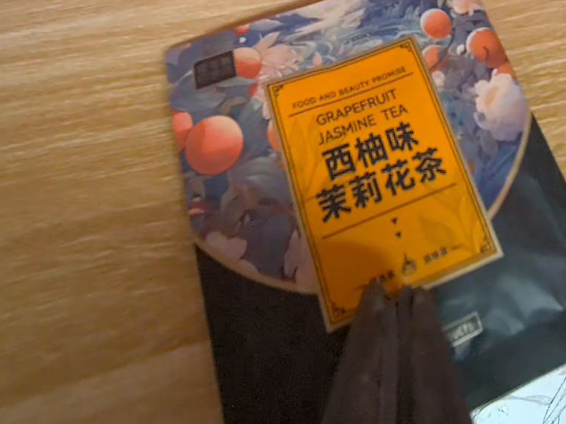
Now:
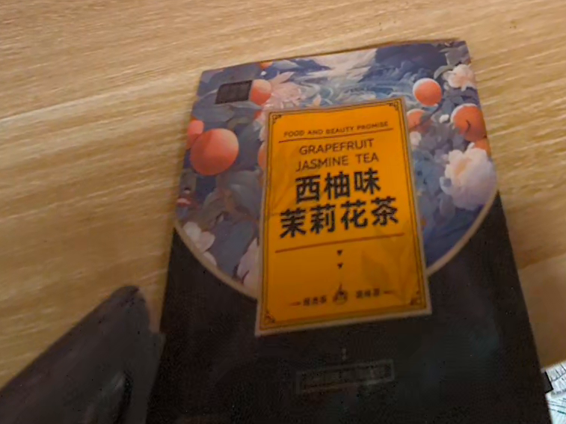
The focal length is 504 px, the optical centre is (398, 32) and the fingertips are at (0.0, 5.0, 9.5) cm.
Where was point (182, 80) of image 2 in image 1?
[118, 20]
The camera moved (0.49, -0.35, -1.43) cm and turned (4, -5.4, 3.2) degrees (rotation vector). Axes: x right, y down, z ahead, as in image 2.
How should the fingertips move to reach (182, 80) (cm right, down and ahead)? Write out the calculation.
Same point in image 1: (118, 20)
Lens distortion: small, but non-square pixels can throw off triangulation
Depth ≈ 15.4 cm
Right of the camera = (x - centre x) · depth / focal length = (182 - 398) · 15.4 / 504 = -6.6 cm
Down from the camera = (y - centre y) · depth / focal length = (80 - 32) · 15.4 / 504 = 1.5 cm
Offset = (right, down, depth) - fingertips = (-6.6, 1.5, 15.4) - (0.0, 5.0, 9.5) = (-6.6, -3.5, 5.9) cm
Is that point where the fingertips would close? no
